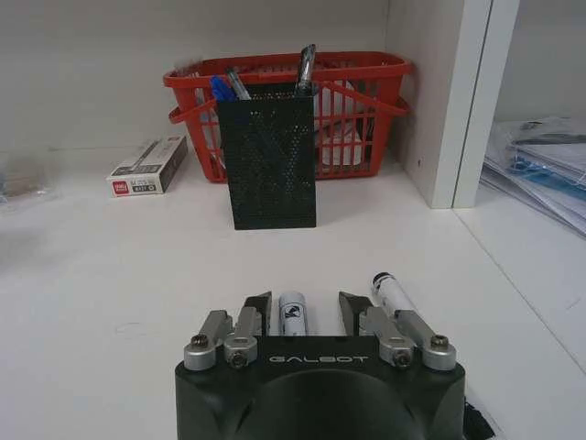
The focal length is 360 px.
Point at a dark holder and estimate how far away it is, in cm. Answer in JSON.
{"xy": [267, 130], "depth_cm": 26.8}
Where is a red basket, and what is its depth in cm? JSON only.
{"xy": [357, 103], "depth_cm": 34.3}
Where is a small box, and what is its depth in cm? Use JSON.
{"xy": [147, 171], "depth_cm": 38.8}
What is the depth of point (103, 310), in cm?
23.4
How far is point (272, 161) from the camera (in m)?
0.28
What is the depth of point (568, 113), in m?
0.51
